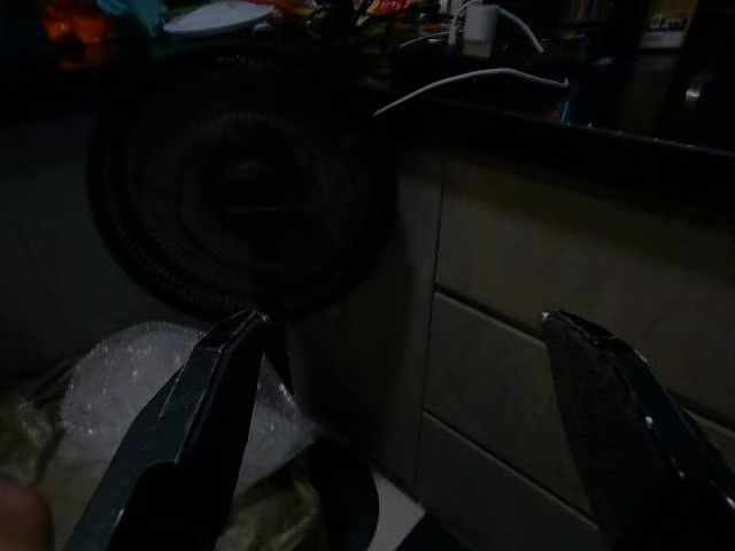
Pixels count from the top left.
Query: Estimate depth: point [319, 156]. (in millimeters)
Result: 547 mm.
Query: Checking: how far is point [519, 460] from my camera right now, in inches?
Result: 25.0 in.
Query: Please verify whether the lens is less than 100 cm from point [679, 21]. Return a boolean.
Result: True
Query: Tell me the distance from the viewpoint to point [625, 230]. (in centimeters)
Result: 42.0 cm.
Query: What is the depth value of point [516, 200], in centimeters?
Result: 48.6 cm.
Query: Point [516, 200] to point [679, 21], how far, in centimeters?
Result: 41.3 cm.
